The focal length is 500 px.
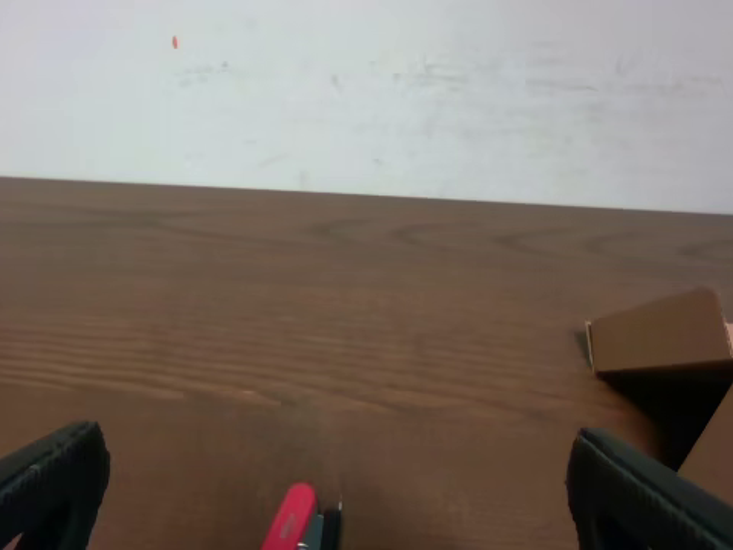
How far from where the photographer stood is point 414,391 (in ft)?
1.13

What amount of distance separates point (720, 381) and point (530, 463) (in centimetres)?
11.9

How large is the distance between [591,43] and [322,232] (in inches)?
13.62

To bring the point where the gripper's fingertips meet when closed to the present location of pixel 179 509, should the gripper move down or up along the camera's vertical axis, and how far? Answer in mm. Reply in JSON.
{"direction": "down", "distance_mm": 91}

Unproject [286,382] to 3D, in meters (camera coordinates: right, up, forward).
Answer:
(-0.056, -0.075, 0.343)

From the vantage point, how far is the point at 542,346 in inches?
15.65

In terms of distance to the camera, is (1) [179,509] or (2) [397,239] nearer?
(1) [179,509]

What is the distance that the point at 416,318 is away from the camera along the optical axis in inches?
16.40

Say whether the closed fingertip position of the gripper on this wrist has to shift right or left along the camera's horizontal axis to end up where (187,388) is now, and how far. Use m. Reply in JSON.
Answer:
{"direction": "left", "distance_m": 0.115}

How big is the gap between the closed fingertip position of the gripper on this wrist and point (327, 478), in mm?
204

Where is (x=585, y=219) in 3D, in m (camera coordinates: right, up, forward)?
(0.258, 0.066, 0.604)

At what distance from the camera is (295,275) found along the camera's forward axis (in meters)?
0.46

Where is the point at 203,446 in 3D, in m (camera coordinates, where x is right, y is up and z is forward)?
(-0.098, -0.103, 0.291)

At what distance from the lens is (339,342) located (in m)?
0.38

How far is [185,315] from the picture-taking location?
0.40 m

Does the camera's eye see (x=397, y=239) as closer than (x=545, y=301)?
No

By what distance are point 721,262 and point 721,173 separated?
141mm

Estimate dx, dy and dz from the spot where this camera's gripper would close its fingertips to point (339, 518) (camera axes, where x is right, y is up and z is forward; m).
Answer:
(-0.007, -0.093, 0.162)

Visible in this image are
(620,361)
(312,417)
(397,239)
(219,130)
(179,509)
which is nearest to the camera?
(179,509)

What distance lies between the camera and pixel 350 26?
523 millimetres

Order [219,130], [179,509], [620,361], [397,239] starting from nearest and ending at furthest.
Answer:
[179,509], [620,361], [397,239], [219,130]

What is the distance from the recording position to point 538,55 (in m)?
0.54

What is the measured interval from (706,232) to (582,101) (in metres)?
0.21

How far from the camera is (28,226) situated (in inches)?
19.89

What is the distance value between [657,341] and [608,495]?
0.26 m

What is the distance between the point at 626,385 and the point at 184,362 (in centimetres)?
31.9

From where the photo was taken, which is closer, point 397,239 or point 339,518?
point 339,518
